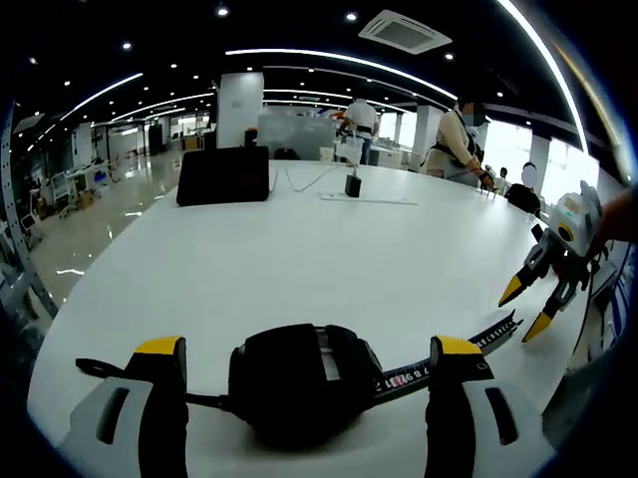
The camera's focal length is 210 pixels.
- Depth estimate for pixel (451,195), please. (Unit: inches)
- Around 32.2 inches
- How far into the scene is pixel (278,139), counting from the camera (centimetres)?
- Around 110.9 centimetres
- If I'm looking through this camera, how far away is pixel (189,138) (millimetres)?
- Around 4486 millimetres
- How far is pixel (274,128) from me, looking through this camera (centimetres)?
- Around 109.0 centimetres
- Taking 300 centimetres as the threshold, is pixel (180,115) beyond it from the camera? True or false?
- True
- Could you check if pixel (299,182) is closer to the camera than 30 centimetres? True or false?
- False
